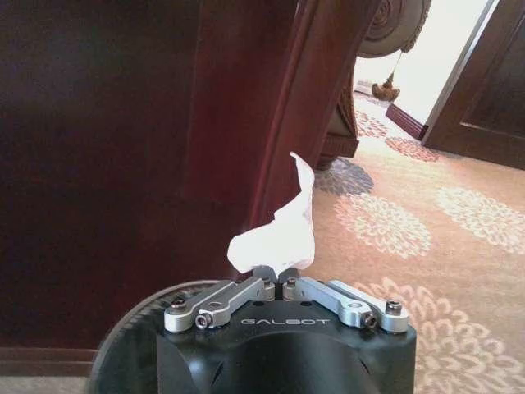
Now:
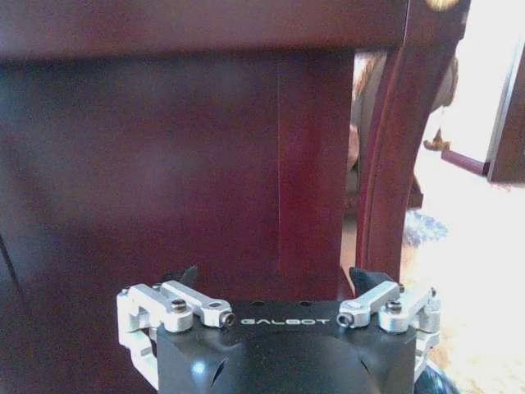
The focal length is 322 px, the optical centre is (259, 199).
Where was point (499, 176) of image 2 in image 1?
[433, 143]
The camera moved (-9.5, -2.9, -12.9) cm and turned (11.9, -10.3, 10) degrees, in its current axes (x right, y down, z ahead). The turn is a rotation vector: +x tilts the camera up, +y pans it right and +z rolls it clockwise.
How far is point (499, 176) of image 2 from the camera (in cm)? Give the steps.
In image 1: (433, 143)
Lens distortion: small
Without the rotation = (433, 143) rotated by (-11.9, 10.3, -10) degrees = (502, 170)
Disparity in y = 170 - 176 = -6 px, too small to triangulate
Depth: about 188.0 cm
